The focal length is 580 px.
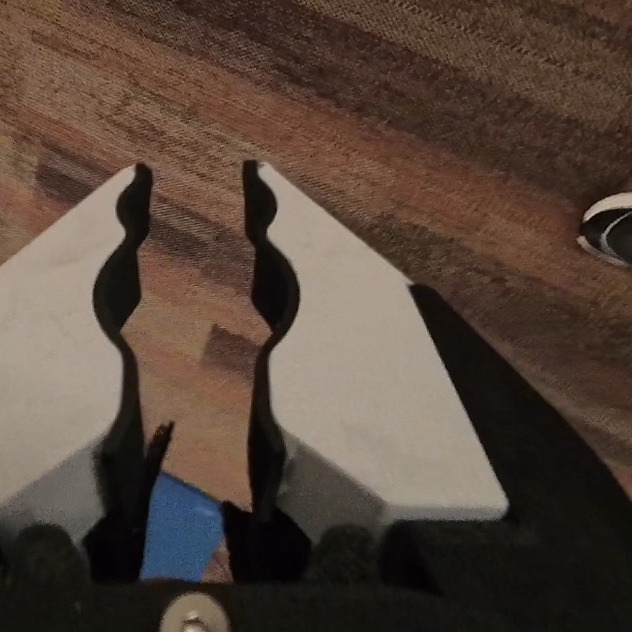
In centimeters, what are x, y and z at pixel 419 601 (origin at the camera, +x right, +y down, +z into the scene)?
(0.8, 2.4, 5.8)

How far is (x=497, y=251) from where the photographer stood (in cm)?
109.3

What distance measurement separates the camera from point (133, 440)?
0.245 ft

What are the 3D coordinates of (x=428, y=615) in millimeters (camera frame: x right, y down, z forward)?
(9, 25, 57)

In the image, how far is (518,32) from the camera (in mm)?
878

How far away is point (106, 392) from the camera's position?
7.4cm

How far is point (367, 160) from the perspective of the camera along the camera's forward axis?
3.385 feet

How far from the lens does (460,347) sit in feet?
0.29

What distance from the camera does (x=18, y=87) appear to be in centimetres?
105.8

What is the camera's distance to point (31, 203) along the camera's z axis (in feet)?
4.02

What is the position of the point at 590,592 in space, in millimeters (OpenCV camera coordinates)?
(25, 25, 67)

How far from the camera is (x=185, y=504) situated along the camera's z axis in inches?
67.39
